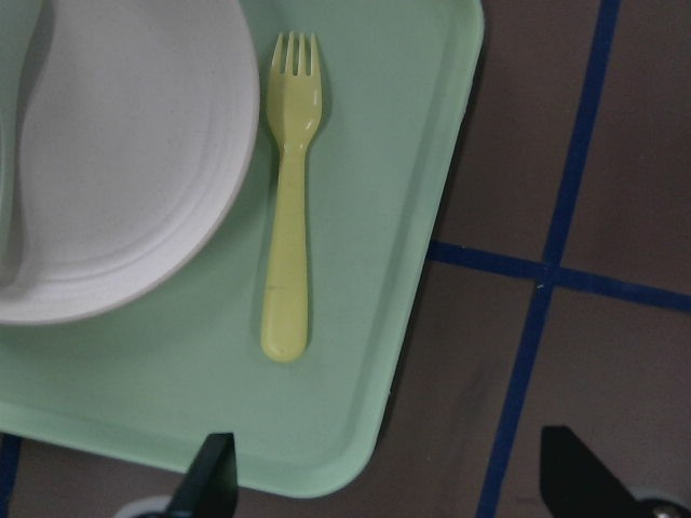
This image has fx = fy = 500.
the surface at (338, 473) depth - 24.0 cm.
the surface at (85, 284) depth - 23.2 cm.
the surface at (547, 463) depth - 14.0 cm.
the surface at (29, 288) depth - 23.3 cm.
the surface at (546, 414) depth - 25.2 cm.
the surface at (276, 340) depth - 23.7 cm.
